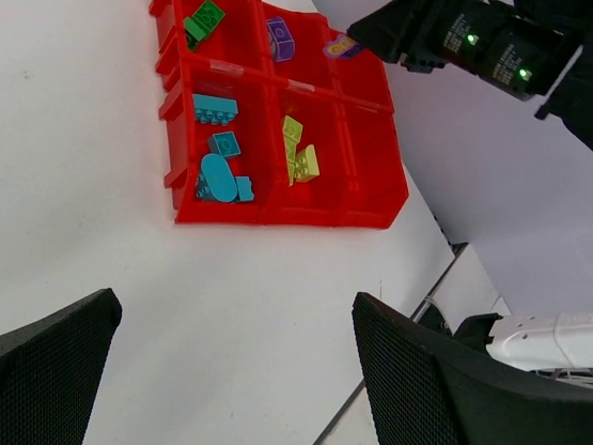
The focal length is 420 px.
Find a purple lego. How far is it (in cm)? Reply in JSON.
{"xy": [283, 44], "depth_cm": 57.2}
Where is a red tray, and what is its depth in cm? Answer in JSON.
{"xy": [340, 100], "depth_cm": 58.6}
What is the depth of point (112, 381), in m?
0.425
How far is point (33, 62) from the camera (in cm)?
45.1
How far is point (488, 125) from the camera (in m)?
0.683
